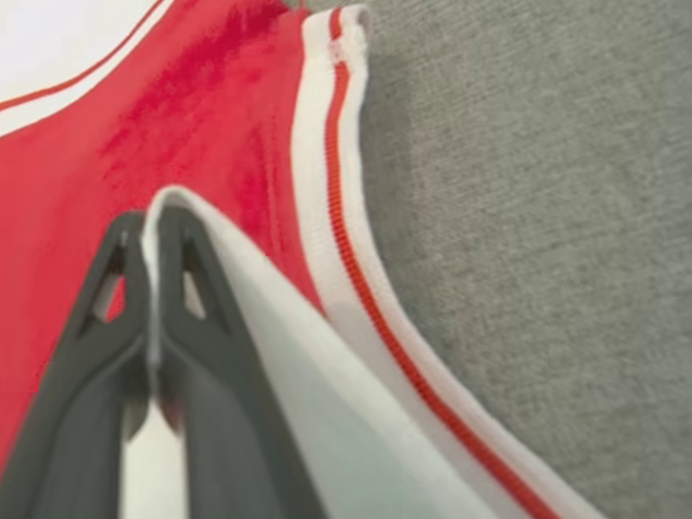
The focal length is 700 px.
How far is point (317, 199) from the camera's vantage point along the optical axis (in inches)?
5.61

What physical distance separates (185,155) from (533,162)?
3.15 inches

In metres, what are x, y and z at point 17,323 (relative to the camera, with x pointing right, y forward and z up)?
(-0.089, 0.182, -0.019)

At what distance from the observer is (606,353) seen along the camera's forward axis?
5.20 inches

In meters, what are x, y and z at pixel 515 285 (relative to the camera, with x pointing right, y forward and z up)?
(0.029, 0.141, -0.004)

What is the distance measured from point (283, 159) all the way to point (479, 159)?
0.038m

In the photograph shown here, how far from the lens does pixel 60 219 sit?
18.3 cm

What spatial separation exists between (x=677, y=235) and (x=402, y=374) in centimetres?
4.9

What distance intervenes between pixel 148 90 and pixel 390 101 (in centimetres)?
6.5

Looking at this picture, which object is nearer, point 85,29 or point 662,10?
point 662,10

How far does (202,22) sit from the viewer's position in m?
0.186

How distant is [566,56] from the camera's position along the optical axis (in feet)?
0.505

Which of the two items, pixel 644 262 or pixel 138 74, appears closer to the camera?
pixel 644 262

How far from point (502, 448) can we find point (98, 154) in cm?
12.1

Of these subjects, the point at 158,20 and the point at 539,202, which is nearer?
the point at 539,202

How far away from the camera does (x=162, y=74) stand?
18.4 centimetres

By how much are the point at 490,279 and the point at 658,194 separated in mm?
30

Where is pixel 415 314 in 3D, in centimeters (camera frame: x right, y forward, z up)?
(1.2, 14.7, -1.0)

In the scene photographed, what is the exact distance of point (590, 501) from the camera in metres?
0.126

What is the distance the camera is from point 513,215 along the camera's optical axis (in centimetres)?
14.6

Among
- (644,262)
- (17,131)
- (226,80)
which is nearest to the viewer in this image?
(644,262)

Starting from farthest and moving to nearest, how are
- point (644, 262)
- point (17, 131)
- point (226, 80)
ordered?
point (17, 131) → point (226, 80) → point (644, 262)

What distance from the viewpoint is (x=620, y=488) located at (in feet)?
0.410
